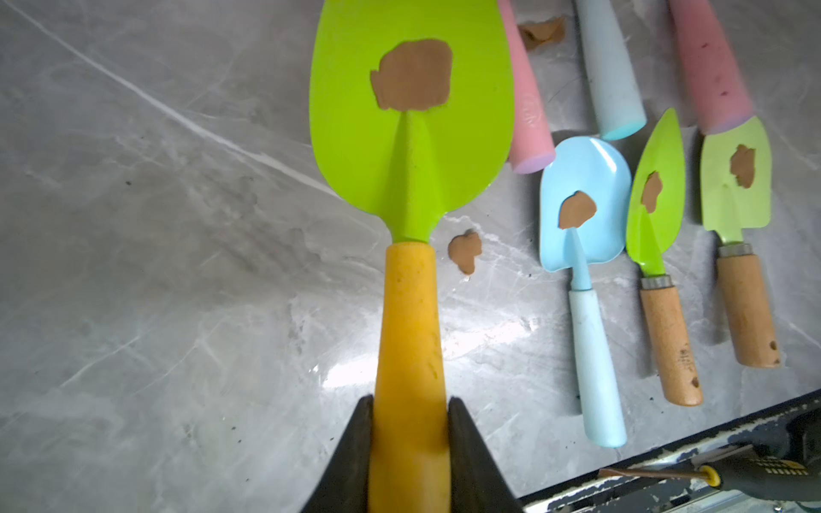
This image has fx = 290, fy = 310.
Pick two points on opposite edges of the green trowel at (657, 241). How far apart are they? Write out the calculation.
Real span ≈ 17.9 cm
Edge pixels: (650, 136), (670, 401)
Apparent span = √((670 − 650)² + (401 − 136)²) = 266 px
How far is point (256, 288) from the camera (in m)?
0.182
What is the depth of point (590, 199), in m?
0.208
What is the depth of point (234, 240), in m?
0.178
